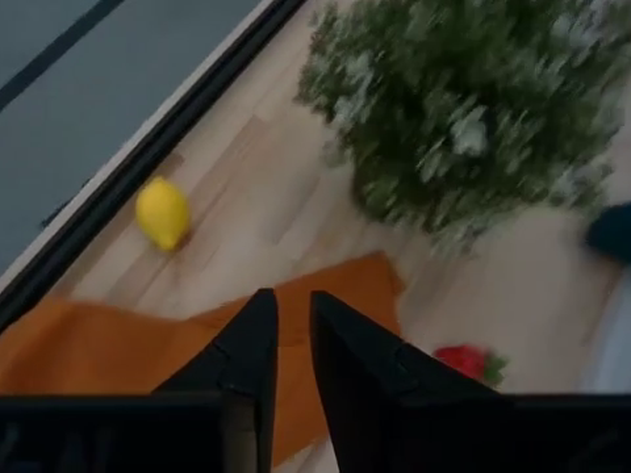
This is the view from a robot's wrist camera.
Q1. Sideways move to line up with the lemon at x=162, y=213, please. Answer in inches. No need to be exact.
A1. left 3 inches

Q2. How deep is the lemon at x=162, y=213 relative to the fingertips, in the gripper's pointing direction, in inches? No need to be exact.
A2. 9 inches

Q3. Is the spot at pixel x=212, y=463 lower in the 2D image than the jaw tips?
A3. yes

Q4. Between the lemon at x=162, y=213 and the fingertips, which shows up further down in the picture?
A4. the fingertips

